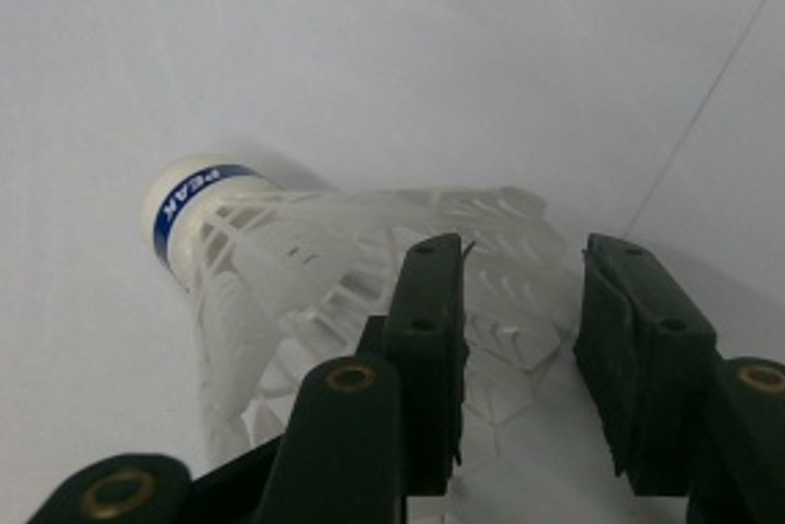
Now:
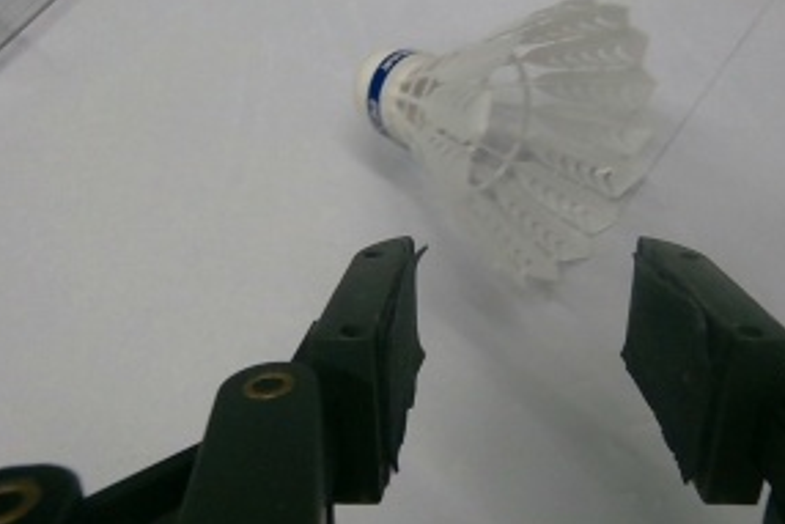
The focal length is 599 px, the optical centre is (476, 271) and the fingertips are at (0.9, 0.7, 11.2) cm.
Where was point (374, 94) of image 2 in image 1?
[164, 226]
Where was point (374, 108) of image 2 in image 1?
[161, 244]
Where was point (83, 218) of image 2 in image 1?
out of view
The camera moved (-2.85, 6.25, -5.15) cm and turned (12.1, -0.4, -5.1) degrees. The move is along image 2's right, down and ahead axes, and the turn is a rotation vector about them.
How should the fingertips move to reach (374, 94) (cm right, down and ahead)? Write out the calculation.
In image 1: (164, 226)
Lens distortion: small
Without the rotation = (164, 226) rotated by (-12.1, 0.4, 5.1) degrees = (168, 325)
Disparity in y = 325 - 94 = 231 px
Pixels from centre = 325 - 271 = 54 px
Depth = (focal length * move down - pixels from centre * move ahead) / disparity = (599 * 6.25 - 54 * (-5.15)) / 231 = (3743.75 - (-278.1)) / 231 = 4021.85 / 231 = 17.4 cm
Right of the camera = (x - centre x) * depth / focal length = (374 - 476) * 17.4 / 599 = -3.0 cm
Down from the camera = (y - centre y) * depth / focal length = (94 - 271) * 17.4 / 599 = -5.1 cm
From the fingertips = (right, down, depth) - fingertips = (-3.0, -5.1, 17.4) - (0.9, 0.7, 11.2) = (-3.9, -5.8, 6.2) cm
If I closed now, would that point be between the fingertips? no
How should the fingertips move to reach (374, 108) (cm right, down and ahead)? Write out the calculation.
In image 1: (161, 244)
Lens distortion: small
Without the rotation = (161, 244) rotated by (-12.1, 0.4, 5.1) degrees = (162, 343)
Disparity in y = 343 - 108 = 235 px
Pixels from centre = 343 - 271 = 72 px
Depth = (focal length * move down - pixels from centre * move ahead) / disparity = (599 * 6.25 - 72 * (-5.15)) / 235 = (3743.75 - (-370.8)) / 235 = 4114.55 / 235 = 17.5 cm
Right of the camera = (x - centre x) * depth / focal length = (374 - 476) * 17.5 / 599 = -3.0 cm
Down from the camera = (y - centre y) * depth / focal length = (108 - 271) * 17.5 / 599 = -4.8 cm
From the fingertips = (right, down, depth) - fingertips = (-3.0, -4.8, 17.5) - (0.9, 0.7, 11.2) = (-3.9, -5.5, 6.3) cm
If I closed now, would that point be between the fingertips? no
